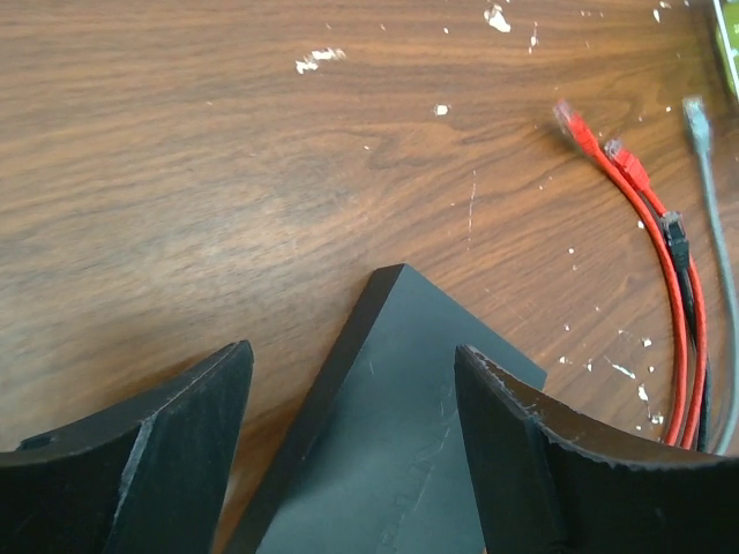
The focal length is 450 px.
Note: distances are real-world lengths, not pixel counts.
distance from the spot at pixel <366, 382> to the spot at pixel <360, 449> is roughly 2.5 centimetres
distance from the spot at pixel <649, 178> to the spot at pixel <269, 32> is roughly 28.6 centimetres
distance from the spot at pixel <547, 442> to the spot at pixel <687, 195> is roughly 37.0 centimetres
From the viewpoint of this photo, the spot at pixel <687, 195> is 35.5 centimetres away.
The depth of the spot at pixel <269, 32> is 19.3 centimetres.
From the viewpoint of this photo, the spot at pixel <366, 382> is 17.5 centimetres away.
